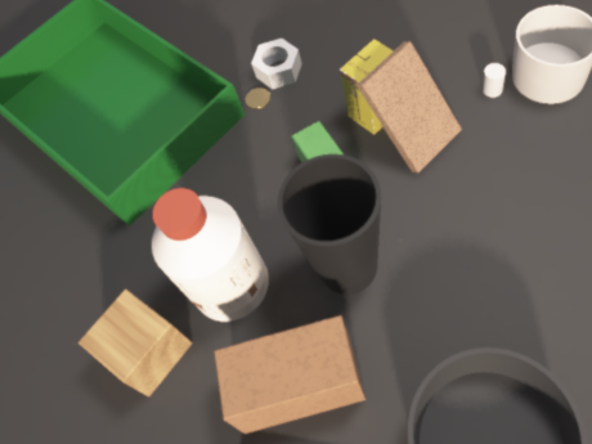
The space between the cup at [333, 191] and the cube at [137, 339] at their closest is 10.2 cm.
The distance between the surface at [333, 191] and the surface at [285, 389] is 13.3 cm.
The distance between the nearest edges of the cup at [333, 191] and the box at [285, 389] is 2.9 cm.
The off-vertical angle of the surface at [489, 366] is 8 degrees.
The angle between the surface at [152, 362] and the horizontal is 90 degrees.
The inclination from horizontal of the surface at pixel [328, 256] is 85 degrees.
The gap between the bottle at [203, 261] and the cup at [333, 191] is 3.2 cm.
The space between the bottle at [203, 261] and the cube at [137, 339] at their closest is 2.2 cm.
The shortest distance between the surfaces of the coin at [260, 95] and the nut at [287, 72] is 0.5 cm.
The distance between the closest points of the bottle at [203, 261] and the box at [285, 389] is 3.7 cm.
